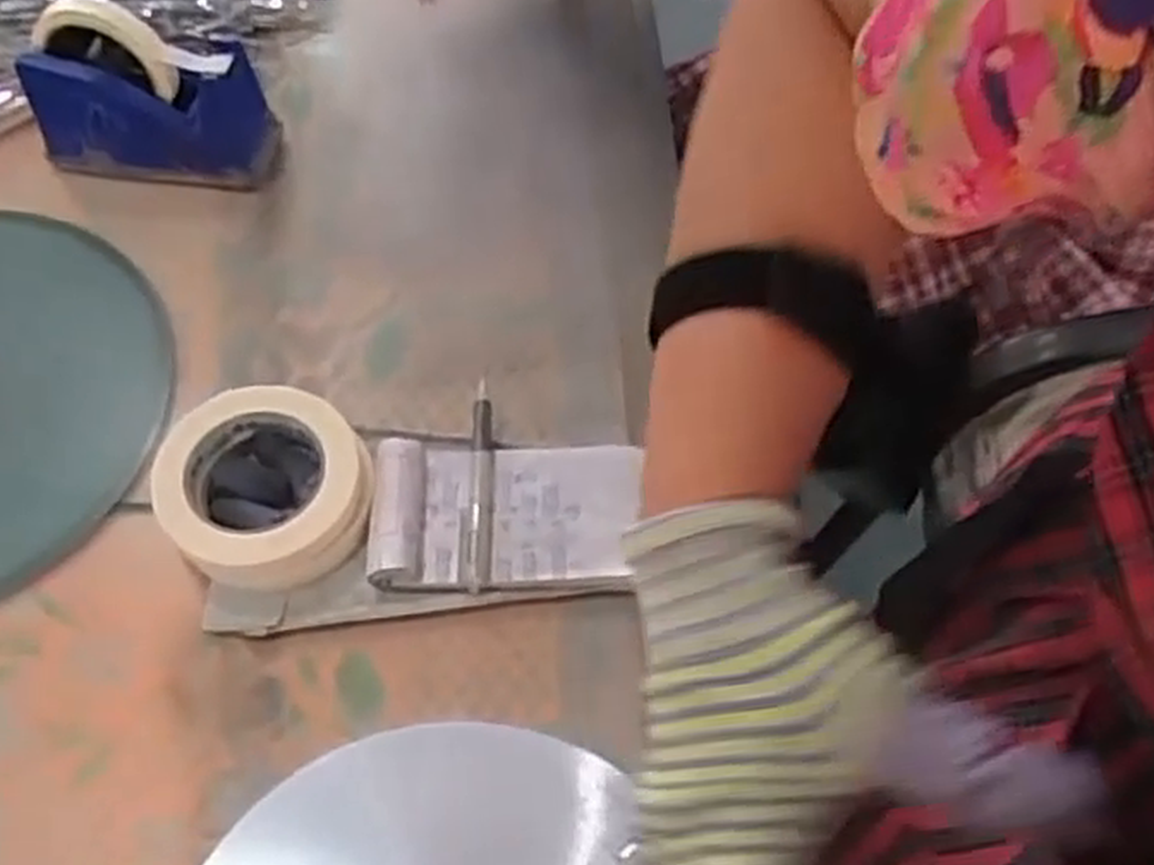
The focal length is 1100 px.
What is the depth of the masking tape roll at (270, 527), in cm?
62.8
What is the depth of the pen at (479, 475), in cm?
63.0
